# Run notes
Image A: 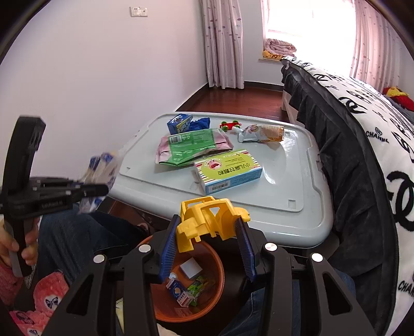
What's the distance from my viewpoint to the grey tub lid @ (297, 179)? 36.0 cm
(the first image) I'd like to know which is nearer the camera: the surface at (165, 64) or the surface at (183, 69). the surface at (165, 64)
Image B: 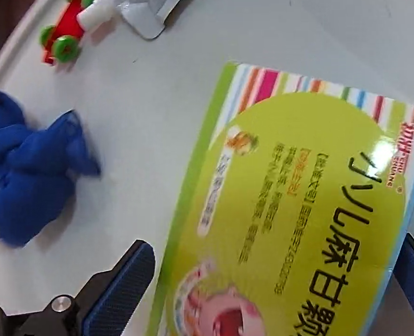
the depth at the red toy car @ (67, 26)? 18.1 cm
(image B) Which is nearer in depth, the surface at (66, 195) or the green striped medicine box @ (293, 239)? the green striped medicine box @ (293, 239)
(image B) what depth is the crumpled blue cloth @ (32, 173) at 16.0 cm
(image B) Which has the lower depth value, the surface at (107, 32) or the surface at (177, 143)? the surface at (177, 143)
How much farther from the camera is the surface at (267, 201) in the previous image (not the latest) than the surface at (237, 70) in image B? 21.7 cm
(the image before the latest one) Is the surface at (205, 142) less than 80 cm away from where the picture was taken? yep
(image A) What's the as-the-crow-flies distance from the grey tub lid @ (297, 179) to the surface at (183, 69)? 146.0 cm
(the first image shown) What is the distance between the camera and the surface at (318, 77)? 43.6 cm
